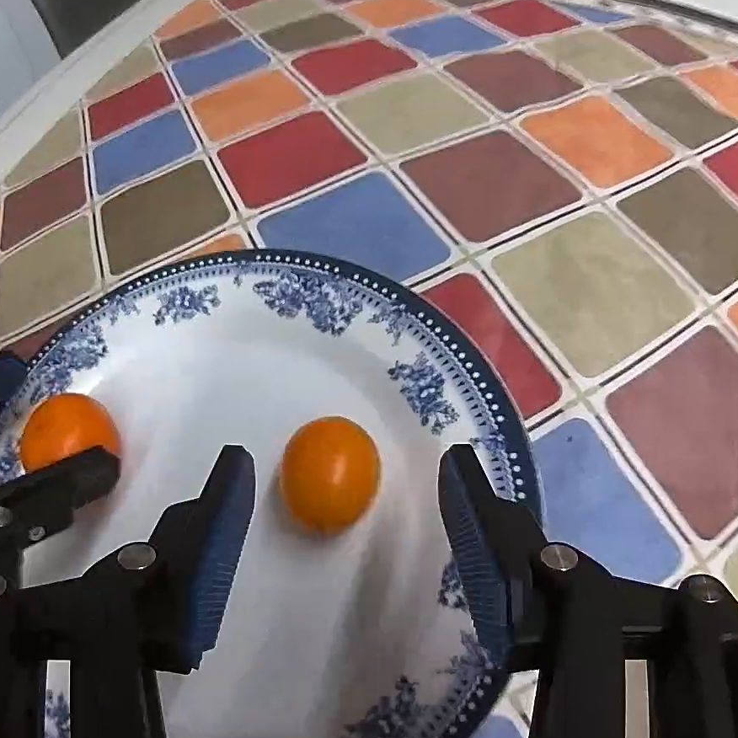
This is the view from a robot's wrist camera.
camera depth of the orange at (x=331, y=462) (millimetres) = 142
the plate at (x=345, y=676) ↔ the orange at (x=331, y=462) distance (millimetres) = 66
the plate at (x=345, y=676) depth (millimetres) = 127
the orange at (x=331, y=462) breadth (millimetres) = 32
